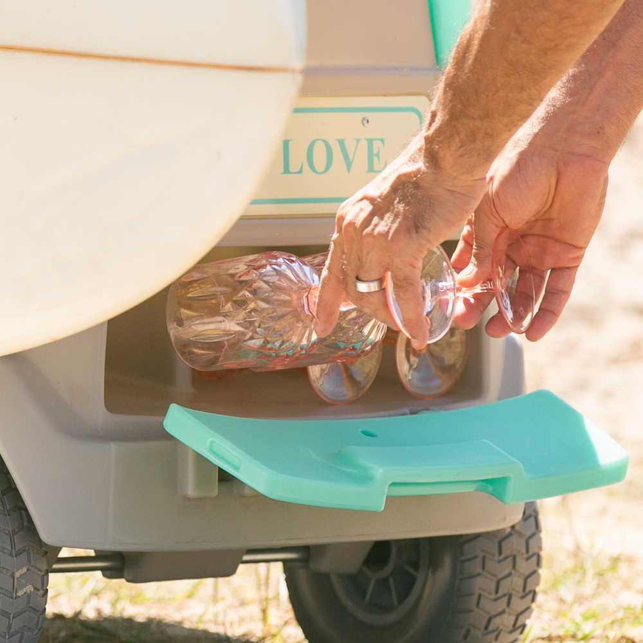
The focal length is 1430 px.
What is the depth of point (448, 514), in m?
1.255
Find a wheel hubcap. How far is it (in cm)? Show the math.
Location: (386, 582)
Edge pixels: (348, 610), (428, 547)
Span in pixels = √((428 - 348)² + (610 - 547)²) = 102 px
Actual span ≈ 10.5 cm
Distance = focal length × actual span / span in pixels = 1430 × 10.5 / 102 = 147.2 cm
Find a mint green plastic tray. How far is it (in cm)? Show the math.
Location: (411, 452)
Edge pixels: (166, 429), (626, 455)
Span in pixels = √((626 - 166)² + (455 - 429)²) = 461 px
Actual span ≈ 38.2 cm
Distance = focal length × actual span / span in pixels = 1430 × 38.2 / 461 = 118.5 cm
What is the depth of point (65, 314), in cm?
105.5
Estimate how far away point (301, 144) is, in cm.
123.9
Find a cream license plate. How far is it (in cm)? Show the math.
Location: (335, 151)
Edge pixels: (244, 215), (422, 96)
Span in pixels = √((422 - 244)² + (215 - 96)²) = 214 px
Actual span ≈ 18.8 cm
Distance = focal length × actual span / span in pixels = 1430 × 18.8 / 214 = 125.6 cm
